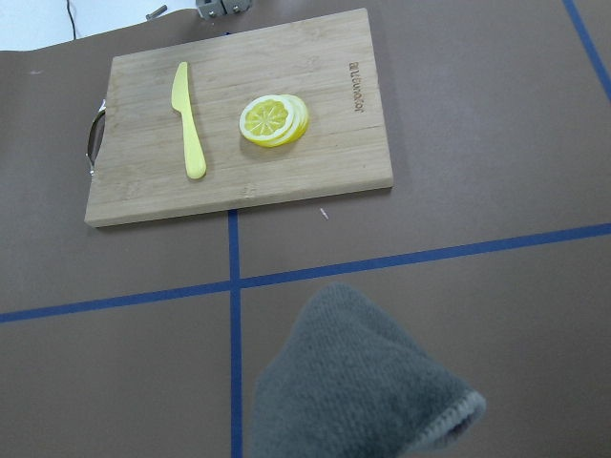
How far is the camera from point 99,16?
81.2 cm

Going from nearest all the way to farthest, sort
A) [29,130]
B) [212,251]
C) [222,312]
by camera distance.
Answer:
[222,312]
[212,251]
[29,130]

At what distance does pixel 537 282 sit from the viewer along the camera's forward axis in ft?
1.238

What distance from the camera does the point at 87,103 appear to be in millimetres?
569

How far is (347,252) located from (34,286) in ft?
1.100

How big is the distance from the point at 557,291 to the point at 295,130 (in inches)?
11.09

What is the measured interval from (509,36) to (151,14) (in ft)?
1.977

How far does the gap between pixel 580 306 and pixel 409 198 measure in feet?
0.561

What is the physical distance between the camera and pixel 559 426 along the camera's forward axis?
33.3 centimetres

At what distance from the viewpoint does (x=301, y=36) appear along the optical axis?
0.525 meters

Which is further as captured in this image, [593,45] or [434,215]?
[593,45]

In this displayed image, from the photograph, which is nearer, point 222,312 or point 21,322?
point 222,312

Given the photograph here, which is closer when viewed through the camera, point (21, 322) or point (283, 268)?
point (283, 268)

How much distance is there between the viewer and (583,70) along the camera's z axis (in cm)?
45.3

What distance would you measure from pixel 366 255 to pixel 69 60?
1.647ft

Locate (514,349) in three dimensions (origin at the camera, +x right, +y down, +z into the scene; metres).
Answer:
(0.169, 0.100, 0.360)

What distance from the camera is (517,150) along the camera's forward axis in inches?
16.96

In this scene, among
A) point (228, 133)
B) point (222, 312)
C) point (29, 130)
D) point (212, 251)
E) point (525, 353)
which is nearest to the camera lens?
point (525, 353)

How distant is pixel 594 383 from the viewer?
340 mm

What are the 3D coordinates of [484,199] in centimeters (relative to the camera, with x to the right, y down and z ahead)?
(16.8, -2.6, 41.7)

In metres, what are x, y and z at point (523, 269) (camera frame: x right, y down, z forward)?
(0.189, 0.037, 0.384)

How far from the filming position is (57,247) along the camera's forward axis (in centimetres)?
48.5

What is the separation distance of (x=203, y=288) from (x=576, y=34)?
0.475 m
